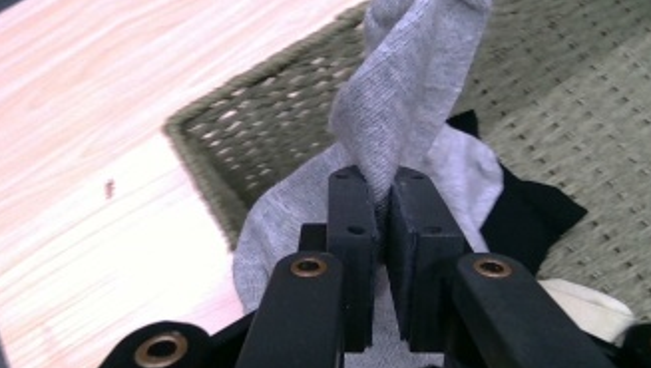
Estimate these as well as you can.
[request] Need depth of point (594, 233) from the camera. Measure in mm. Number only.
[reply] 263
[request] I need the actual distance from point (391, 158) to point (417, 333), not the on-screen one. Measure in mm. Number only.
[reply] 46
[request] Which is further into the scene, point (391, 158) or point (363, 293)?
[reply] point (391, 158)
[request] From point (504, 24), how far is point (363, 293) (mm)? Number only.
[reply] 258
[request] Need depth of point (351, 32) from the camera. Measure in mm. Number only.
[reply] 215
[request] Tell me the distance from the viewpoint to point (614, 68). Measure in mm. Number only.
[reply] 300
